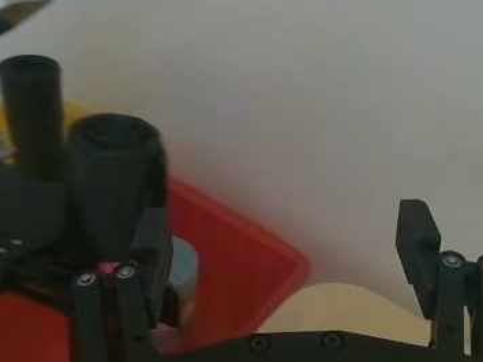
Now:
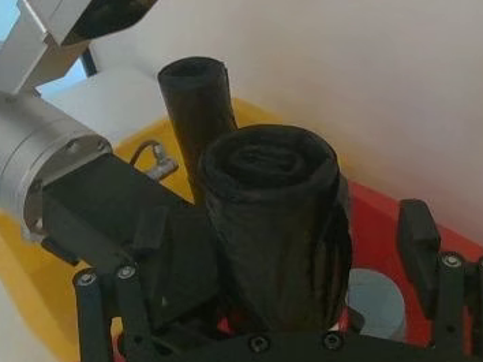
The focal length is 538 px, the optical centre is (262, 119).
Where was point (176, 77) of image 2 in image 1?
[18, 71]
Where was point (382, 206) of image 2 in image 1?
[184, 193]
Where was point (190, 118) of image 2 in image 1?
[25, 107]
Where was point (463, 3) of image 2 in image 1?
[257, 43]
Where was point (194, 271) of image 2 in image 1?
[49, 220]
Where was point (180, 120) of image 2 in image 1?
[15, 109]
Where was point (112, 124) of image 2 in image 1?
out of view
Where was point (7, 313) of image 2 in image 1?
out of view
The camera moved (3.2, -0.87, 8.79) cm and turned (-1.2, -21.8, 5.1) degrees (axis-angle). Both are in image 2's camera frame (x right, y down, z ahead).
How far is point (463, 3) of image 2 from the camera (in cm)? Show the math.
Same point in image 1: (257, 43)
Lens distortion: small
Without the rotation = (257, 43) rotated by (1.2, 21.8, -5.1) degrees = (463, 17)
Shift in y = 17 - 3 = 14 px
Pixels from centre = 17 - 119 = -102 px
Depth = (focal length × move down - pixels from centre × move ahead) / shift = (538 × (-0.87) - (-102) × 8.79) / 14 = (-468.06 - (-896.58)) / 14 = 428.52 / 14 = 30.6 cm
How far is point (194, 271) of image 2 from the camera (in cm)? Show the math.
Same point in image 1: (49, 220)
Lens distortion: small
Without the rotation = (49, 220) rotated by (1.2, 21.8, -5.1) degrees = (272, 210)
Shift in x = 272 - 194 = 78 px
Pixels from centre = 272 - 262 = 10 px
Depth = (focal length × move right - pixels from centre × move ahead) / shift = (538 × 3.2 - 10 × 8.79) / 78 = (1721.6 - 87.9) / 78 = 1633.7 / 78 = 20.9 cm
